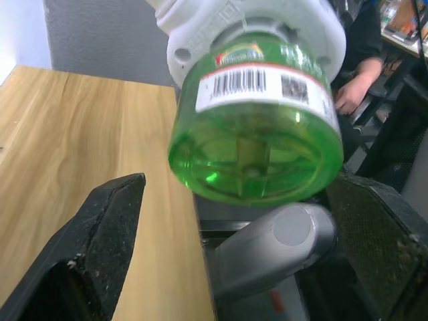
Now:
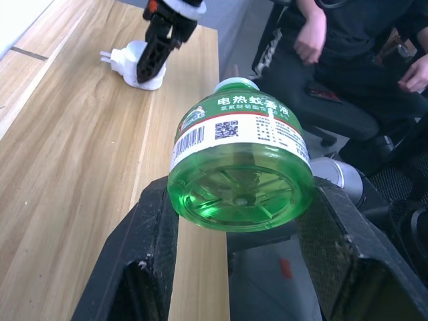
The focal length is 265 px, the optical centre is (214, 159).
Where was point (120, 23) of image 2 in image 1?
[77, 96]
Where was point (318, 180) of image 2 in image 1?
on the gripper
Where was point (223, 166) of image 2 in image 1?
moved
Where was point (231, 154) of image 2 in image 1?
moved
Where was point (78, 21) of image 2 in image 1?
[32, 101]
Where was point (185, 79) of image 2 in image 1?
[149, 146]
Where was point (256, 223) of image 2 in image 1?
on the gripper
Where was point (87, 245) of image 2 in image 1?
out of view
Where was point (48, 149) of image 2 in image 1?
[11, 254]
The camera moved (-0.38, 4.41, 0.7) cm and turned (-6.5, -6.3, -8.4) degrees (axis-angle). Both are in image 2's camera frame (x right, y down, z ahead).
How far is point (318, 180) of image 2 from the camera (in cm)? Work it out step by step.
Match in image 1: it moves with the camera, so can't triangulate
Estimated depth ≈ 8.0 cm
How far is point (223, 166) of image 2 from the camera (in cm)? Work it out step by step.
Match in image 1: it moved, so can't triangulate
Estimated depth ≈ 6.8 cm
